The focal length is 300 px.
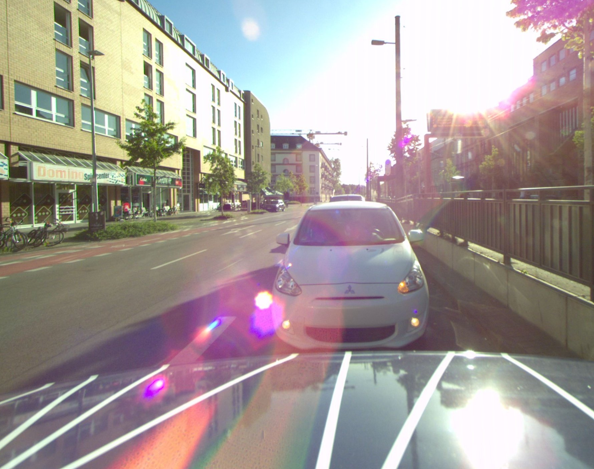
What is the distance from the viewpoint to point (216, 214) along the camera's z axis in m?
34.4

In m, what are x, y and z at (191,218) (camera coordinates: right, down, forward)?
(-9.22, -1.68, 29.79)

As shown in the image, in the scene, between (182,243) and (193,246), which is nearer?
(193,246)

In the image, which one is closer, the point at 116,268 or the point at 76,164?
the point at 116,268

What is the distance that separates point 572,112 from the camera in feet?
103

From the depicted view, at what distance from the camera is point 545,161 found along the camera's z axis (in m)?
36.7

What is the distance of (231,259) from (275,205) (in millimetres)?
32110

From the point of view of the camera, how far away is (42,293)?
7.14 metres

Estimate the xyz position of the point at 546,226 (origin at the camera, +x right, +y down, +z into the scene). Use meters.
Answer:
(2.51, -0.06, 2.69)

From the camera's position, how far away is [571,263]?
2.36m

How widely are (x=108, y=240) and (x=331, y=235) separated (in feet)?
45.9

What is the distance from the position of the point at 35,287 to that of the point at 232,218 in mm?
21141

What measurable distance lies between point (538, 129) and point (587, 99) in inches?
1853

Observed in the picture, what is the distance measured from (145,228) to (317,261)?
650 inches

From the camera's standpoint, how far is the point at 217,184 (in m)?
28.4

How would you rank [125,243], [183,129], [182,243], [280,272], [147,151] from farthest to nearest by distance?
[183,129] → [147,151] → [125,243] → [182,243] → [280,272]

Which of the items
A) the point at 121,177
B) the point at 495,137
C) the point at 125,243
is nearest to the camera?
the point at 125,243

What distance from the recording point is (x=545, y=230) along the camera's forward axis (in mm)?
2708

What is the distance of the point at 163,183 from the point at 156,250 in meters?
19.4

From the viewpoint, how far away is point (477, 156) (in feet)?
185

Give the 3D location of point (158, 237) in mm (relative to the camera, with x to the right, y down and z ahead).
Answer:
(-6667, 37, 16805)

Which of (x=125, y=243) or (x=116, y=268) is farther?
(x=125, y=243)

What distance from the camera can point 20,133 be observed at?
18424 millimetres
